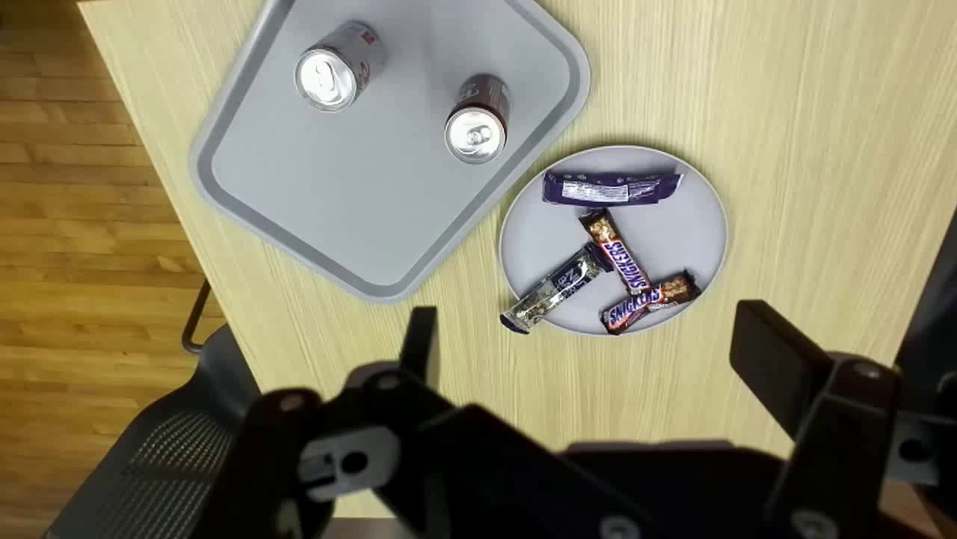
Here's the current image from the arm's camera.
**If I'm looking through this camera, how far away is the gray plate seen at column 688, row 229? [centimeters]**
63.8 cm

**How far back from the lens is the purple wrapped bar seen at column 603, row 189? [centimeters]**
59.1 cm

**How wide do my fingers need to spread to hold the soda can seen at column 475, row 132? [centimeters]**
5.1 cm

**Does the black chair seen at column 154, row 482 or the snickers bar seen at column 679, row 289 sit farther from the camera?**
The black chair

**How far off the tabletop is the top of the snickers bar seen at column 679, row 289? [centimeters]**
3.3 cm

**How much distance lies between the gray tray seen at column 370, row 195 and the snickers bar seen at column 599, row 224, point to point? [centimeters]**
26.9 cm

